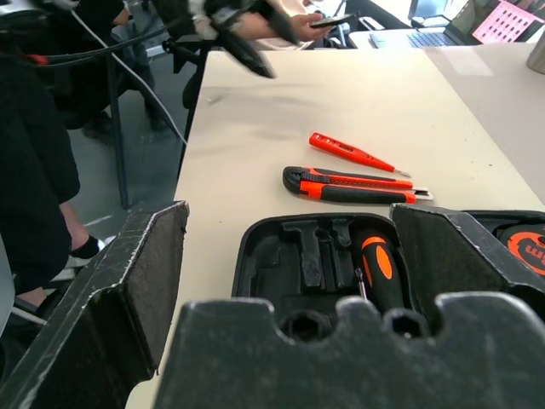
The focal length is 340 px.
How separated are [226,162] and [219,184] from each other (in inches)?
1.52

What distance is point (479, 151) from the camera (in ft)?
1.352

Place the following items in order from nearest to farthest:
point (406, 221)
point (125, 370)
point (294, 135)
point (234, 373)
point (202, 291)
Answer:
point (234, 373), point (125, 370), point (406, 221), point (202, 291), point (294, 135)

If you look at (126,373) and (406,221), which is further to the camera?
(406,221)

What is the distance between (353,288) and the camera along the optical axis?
27.1 centimetres

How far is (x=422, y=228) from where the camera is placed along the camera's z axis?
8.5cm

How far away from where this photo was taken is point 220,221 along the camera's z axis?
0.340 metres

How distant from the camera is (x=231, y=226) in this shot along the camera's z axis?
0.336 meters

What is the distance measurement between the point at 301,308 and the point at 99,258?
222mm

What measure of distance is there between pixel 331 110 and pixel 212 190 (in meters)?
0.218

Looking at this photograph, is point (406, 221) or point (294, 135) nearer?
point (406, 221)

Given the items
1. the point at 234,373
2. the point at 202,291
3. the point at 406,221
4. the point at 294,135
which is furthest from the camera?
the point at 294,135

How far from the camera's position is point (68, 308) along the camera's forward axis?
5.4cm

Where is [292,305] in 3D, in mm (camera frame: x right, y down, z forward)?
(17, 83, 268)

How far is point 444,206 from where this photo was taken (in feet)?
1.145

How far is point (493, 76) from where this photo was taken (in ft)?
1.818

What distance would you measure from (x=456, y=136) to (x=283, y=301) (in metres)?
0.323

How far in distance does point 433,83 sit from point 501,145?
166 millimetres

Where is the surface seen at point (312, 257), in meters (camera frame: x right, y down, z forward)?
(0.035, 0.047, 0.279)

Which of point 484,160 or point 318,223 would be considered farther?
point 484,160

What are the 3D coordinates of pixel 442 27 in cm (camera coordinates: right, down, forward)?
(57.6, -58.0, 113.7)

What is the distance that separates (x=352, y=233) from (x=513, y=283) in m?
0.251

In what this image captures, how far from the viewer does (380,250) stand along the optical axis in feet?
0.914
